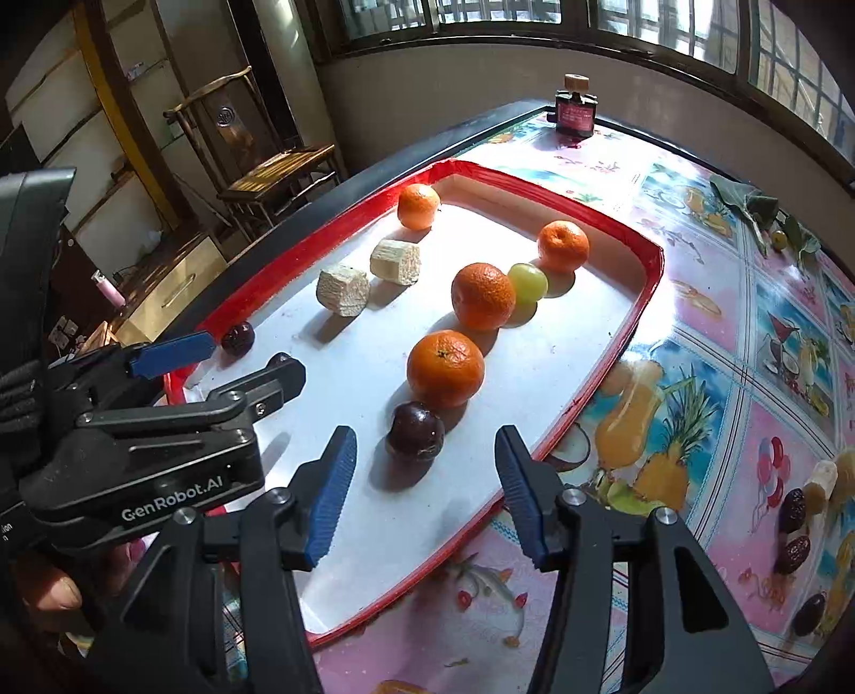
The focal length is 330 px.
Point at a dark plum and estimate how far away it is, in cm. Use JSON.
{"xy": [416, 431], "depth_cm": 13.8}
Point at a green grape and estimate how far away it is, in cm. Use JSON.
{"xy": [528, 281], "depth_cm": 18.0}
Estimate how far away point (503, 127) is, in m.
0.37
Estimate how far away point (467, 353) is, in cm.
14.9
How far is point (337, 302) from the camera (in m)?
0.19
